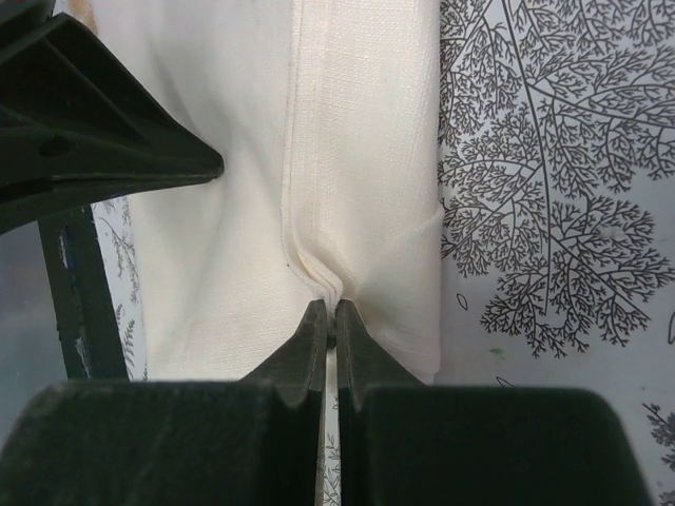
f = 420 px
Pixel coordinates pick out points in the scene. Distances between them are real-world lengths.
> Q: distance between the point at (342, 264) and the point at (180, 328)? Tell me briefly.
I get 11.2 cm.
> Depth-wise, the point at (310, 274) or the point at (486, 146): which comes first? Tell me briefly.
That would be the point at (486, 146).
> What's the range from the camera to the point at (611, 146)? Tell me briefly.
Its depth is about 10.3 cm.
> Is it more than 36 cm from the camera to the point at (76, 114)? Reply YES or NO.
NO.
